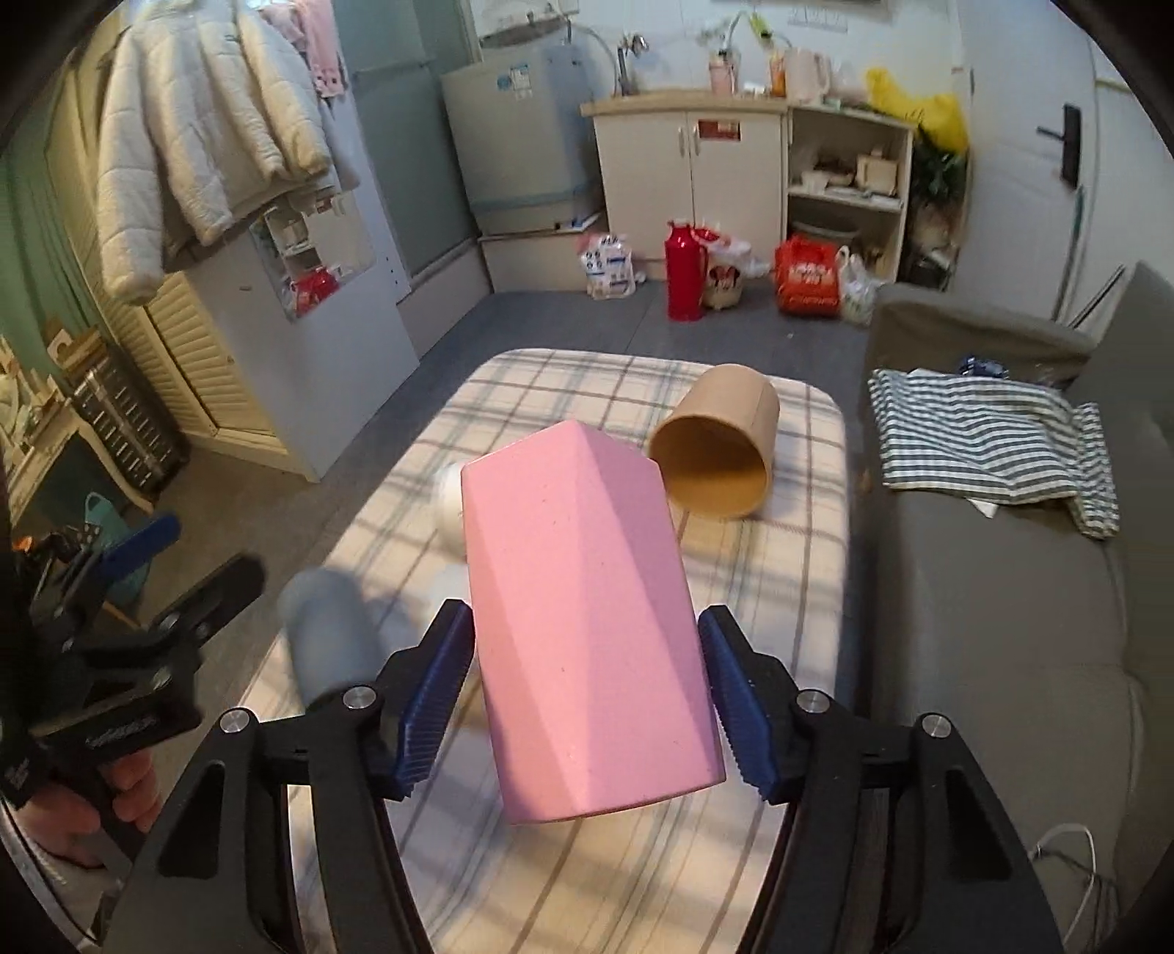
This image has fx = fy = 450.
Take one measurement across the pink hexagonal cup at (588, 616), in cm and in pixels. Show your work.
True size ≈ 5.2 cm
Endpoints: (476, 638), (689, 597)
Size in pixels = √((689 - 476)² + (638 - 597)²) = 217 px
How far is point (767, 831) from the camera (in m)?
0.181
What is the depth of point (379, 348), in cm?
136.2
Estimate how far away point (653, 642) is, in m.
0.095
